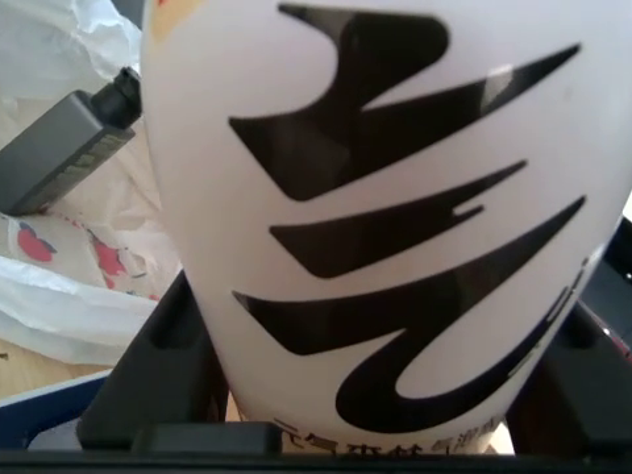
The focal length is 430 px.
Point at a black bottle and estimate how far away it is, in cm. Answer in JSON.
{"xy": [74, 137], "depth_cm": 31.0}
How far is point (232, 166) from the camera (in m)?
0.053
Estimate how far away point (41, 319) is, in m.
0.226
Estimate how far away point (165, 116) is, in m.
0.055
